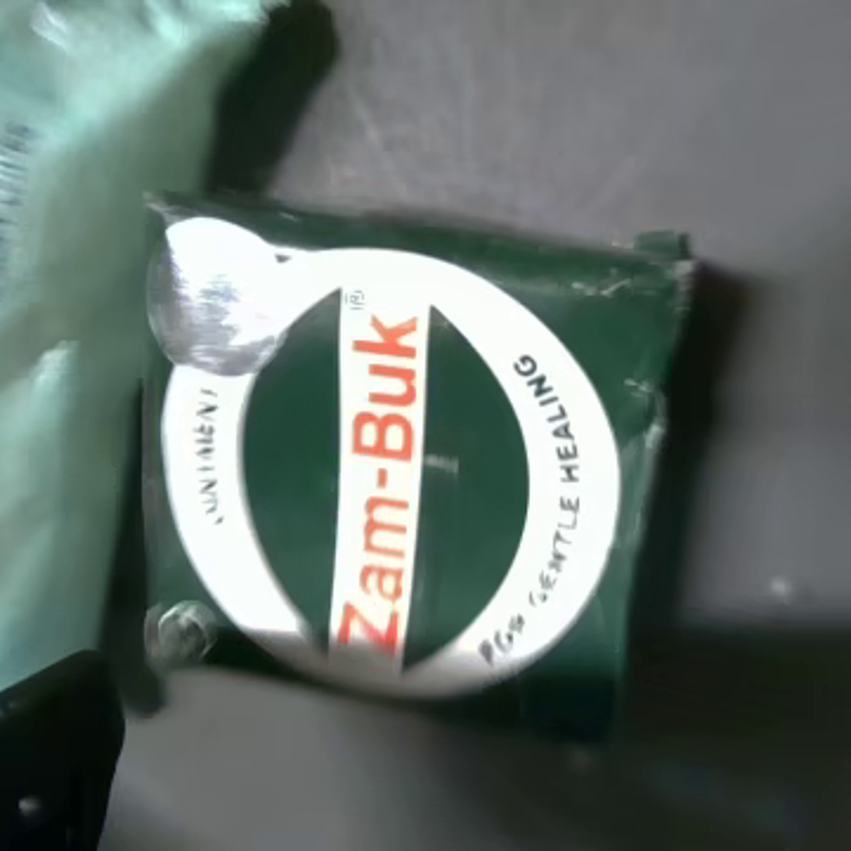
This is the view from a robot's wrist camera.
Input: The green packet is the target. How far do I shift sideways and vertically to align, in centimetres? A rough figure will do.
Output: 1 centimetre left and 3 centimetres up.
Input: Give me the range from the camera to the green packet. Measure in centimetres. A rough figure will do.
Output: It's about 9 centimetres away.
